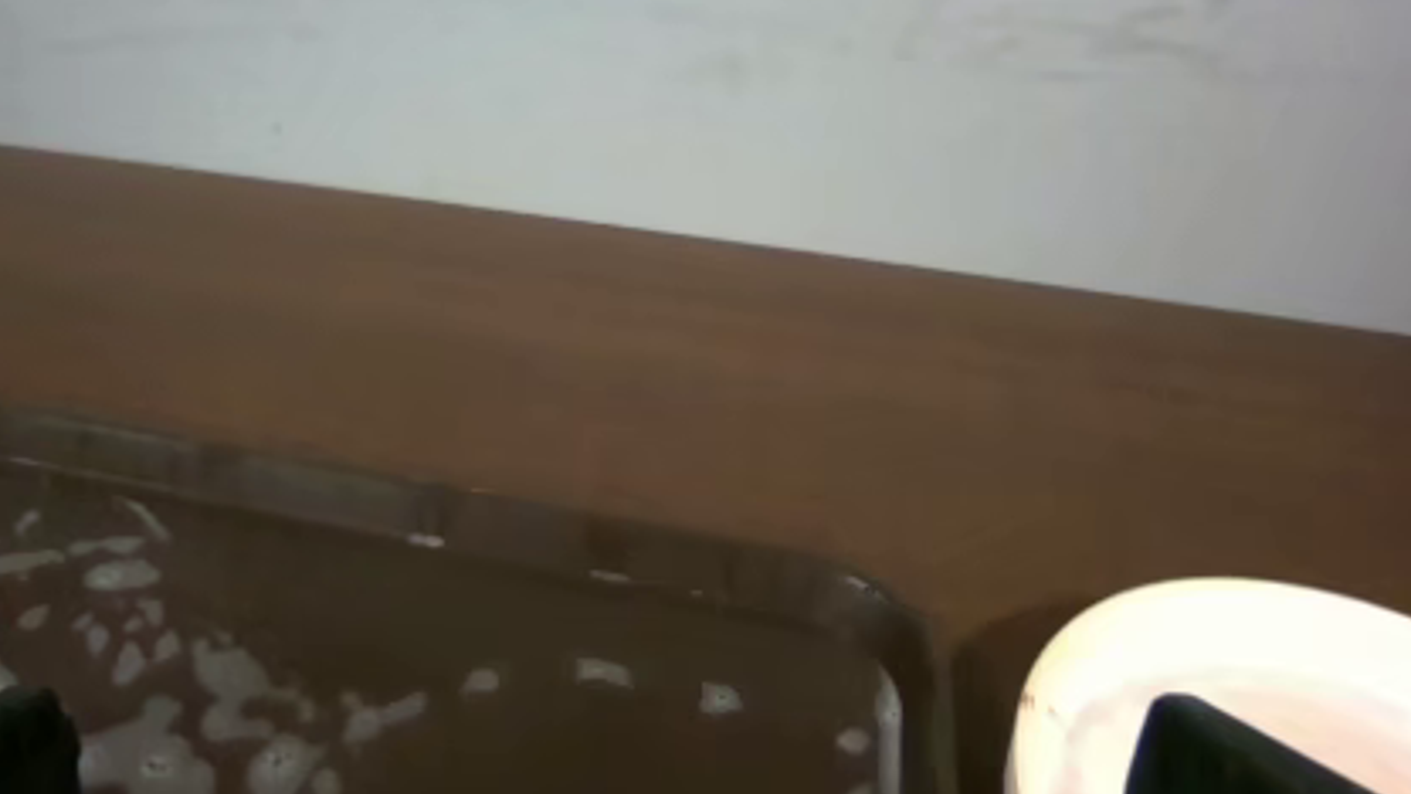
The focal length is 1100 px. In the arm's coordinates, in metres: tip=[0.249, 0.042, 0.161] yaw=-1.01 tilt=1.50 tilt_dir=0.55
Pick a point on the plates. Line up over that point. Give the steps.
Plates: pixel (1338, 700)
Spot straight below the gripper: below the picture
Gap right in the picture ≈ 0.222 m
Gap up in the picture ≈ 0.163 m
Picture right, in the arm's axes = (cos(yaw), sin(yaw)) = (cos(-1.01), sin(-1.01)) = (0.532, -0.847)
Picture up, in the arm's axes = (-sin(yaw), cos(yaw)) = (0.847, 0.532)
Move = gap right · picture right + gap up · picture up = 0.222 · (0.532, -0.847) + 0.163 · (0.847, 0.532) = (0.256, -0.101) m
Target = tip + move = (0.249, 0.042) + (0.256, -0.101) = (0.505, -0.059) m
Distance to move = √(0.256² + (-0.101)²) = 0.275 m
Lined up to begin with (within 0.02 m)? 0.275 ≥ 0.02, so no
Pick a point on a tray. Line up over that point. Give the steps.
Tray: pixel (371, 503)
Spot straight below the gripper: below the picture
Gap right in the picture ≈ -0.074 m
Gap up in the picture ≈ 0.252 m
Picture right, in the arm's axes = (cos(yaw), sin(yaw)) = (cos(-1.01), sin(-1.01)) = (0.532, -0.847)
Picture up, in the arm's axes = (-sin(yaw), cos(yaw)) = (0.847, 0.532)
Move = gap right · picture right + gap up · picture up = -0.074 · (0.532, -0.847) + 0.252 · (0.847, 0.532) = (0.174, 0.197) m
Target = tip + move = (0.249, 0.042) + (0.174, 0.197) = (0.423, 0.239) m
Distance to move = √(0.174² + 0.197²) = 0.263 m
Lined up to begin with (within 0.02 m)? 0.263 ≥ 0.02, so no
